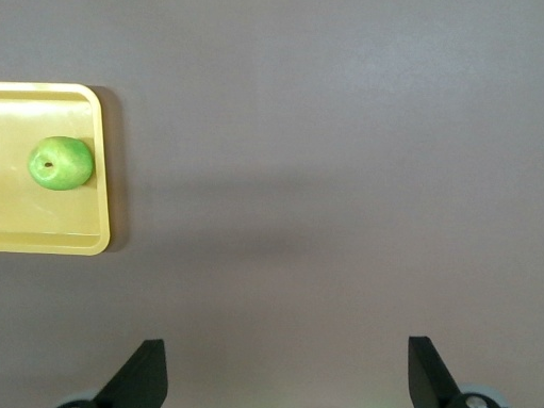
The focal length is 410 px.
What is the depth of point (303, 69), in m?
0.60
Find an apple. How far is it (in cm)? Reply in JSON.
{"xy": [60, 163], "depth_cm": 57.0}
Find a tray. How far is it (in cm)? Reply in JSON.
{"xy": [35, 242], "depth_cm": 64.6}
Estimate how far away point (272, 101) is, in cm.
61.3
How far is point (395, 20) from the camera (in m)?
0.58
